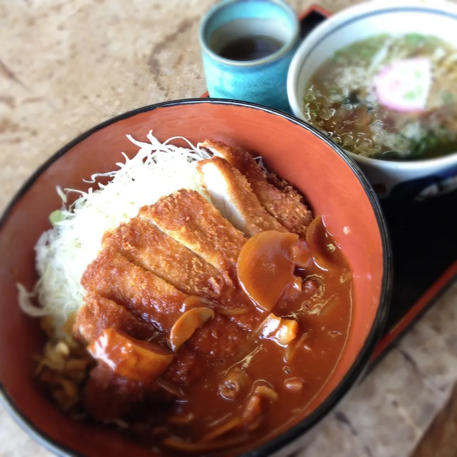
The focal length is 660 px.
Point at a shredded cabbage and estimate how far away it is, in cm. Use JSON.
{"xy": [100, 219], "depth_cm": 29.6}
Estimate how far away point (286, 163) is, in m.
0.293
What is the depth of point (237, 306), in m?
0.262
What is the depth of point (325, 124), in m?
0.291
